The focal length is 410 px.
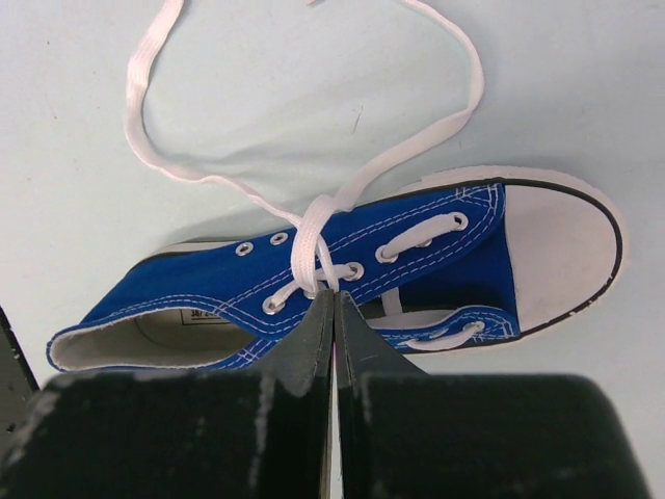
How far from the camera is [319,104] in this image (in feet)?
0.696

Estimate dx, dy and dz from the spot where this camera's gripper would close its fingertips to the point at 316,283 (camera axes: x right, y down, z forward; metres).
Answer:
(-0.007, -0.005, 0.011)

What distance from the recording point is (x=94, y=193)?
0.780 feet

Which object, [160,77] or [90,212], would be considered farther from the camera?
[90,212]

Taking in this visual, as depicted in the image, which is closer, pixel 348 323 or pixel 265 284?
pixel 348 323

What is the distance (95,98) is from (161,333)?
137mm

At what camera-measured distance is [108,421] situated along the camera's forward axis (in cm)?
3.2

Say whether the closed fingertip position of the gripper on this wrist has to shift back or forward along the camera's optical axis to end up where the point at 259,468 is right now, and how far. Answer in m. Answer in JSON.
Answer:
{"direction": "back", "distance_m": 0.115}

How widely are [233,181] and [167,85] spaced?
0.062m

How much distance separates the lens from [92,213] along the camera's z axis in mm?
240

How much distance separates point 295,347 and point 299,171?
14.4 centimetres

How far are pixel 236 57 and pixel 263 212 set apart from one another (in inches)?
3.25

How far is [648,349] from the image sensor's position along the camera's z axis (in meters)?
0.215

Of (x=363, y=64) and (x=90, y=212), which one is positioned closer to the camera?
(x=363, y=64)

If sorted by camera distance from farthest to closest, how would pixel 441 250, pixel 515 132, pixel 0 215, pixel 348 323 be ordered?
pixel 0 215, pixel 515 132, pixel 441 250, pixel 348 323

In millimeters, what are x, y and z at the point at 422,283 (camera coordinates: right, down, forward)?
(38, 14, 180)

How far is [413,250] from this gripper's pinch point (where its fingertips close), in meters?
0.042

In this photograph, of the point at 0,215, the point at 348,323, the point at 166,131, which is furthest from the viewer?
the point at 0,215

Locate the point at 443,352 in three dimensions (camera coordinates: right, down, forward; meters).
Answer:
(0.060, 0.057, 0.228)

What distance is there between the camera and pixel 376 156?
0.213 m

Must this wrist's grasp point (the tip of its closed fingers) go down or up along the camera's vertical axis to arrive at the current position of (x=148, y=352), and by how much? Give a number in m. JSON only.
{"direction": "down", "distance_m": 0.030}

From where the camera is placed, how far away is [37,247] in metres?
0.249

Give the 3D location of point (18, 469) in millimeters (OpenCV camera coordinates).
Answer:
(-24, 16, 30)

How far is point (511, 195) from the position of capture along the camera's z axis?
17.4cm

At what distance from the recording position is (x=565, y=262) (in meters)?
0.172

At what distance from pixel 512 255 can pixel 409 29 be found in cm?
12.1

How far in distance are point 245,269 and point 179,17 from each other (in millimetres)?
143
